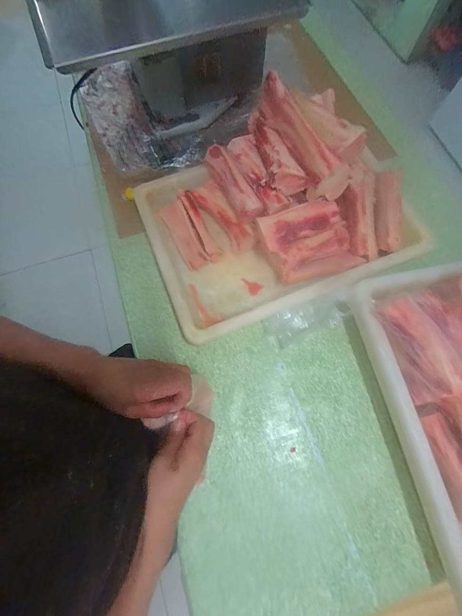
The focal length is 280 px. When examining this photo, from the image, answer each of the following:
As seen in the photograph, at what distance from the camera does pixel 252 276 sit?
2.251ft

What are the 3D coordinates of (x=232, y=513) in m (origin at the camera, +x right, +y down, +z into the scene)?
(0.002, 0.396, 0.542)

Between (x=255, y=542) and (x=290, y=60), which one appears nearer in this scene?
(x=255, y=542)

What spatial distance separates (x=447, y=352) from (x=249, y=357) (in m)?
0.363

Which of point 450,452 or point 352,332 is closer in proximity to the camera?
point 450,452

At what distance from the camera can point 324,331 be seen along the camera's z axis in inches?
25.01

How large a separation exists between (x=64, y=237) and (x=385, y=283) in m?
1.863

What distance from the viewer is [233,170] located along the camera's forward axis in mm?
643

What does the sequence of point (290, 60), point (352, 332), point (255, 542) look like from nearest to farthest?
1. point (255, 542)
2. point (352, 332)
3. point (290, 60)

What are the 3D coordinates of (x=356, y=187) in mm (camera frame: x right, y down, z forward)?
(269, -257, 601)

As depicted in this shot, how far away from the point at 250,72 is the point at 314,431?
36.64 inches

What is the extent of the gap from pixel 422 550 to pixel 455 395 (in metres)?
0.305

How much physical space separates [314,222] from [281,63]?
916 mm

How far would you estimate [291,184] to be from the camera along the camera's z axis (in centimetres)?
59.3

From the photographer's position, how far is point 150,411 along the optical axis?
34.2 cm

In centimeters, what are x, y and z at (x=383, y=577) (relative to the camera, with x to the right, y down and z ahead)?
(27.3, 48.4, 50.5)

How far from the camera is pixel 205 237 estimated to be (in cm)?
67.4

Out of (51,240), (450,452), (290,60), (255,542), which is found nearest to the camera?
(450,452)

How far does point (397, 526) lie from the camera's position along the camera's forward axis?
0.527m

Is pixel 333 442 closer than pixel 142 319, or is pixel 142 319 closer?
pixel 333 442

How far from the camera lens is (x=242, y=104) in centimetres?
87.2

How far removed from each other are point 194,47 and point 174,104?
0.853 feet

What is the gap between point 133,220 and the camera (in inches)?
32.60
